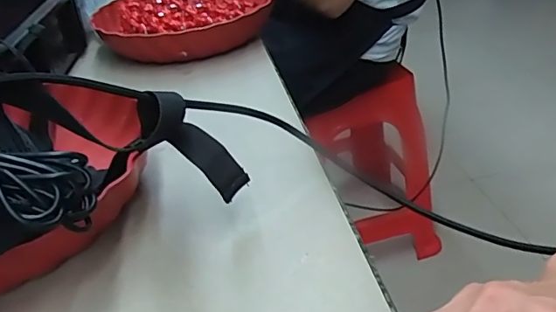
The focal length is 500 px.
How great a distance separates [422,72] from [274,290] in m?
0.881

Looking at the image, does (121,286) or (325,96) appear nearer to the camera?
(121,286)

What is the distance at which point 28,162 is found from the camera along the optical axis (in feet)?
0.820

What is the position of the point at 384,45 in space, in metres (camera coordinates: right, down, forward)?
(0.194, -0.202, 0.915)

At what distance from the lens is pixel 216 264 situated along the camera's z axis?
32.4 centimetres

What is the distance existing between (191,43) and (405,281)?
2.969 ft

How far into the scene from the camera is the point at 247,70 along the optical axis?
0.572 m

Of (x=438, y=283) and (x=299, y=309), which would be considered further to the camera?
(x=438, y=283)

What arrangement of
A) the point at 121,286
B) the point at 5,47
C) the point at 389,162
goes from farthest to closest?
the point at 389,162
the point at 5,47
the point at 121,286

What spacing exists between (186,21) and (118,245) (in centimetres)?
33.7

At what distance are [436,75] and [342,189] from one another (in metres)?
0.570

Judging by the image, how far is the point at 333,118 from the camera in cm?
100.9

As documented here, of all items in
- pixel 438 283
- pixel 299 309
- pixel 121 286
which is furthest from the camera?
pixel 438 283

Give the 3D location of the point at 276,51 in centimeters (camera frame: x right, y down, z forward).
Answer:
(-0.2, -19.7, 93.2)

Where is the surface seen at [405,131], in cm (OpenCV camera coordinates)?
(28.1, -5.5, 111.6)

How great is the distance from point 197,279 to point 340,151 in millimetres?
1112

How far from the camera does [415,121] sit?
111.7 centimetres

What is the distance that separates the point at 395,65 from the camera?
1.006m

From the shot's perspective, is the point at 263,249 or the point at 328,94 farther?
the point at 328,94

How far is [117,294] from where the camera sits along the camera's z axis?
1.004 ft

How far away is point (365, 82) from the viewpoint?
0.983 m

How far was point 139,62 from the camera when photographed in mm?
610

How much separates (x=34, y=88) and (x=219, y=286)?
156 millimetres
